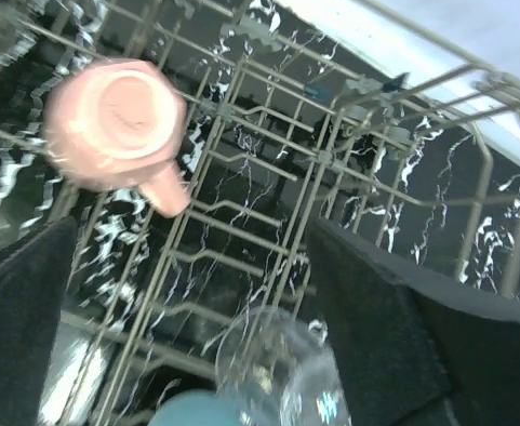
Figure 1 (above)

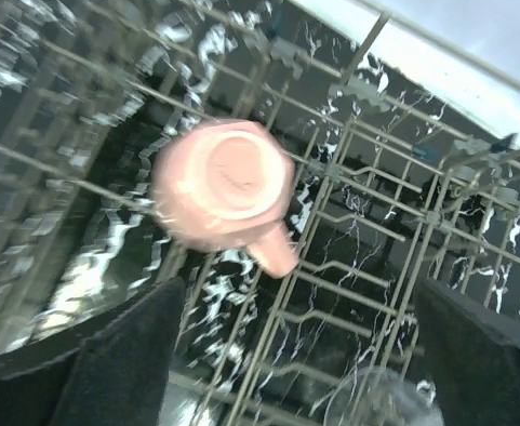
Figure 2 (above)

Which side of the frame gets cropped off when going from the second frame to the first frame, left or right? Left
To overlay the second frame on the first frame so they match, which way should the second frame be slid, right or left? Left
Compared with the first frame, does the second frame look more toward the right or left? Left
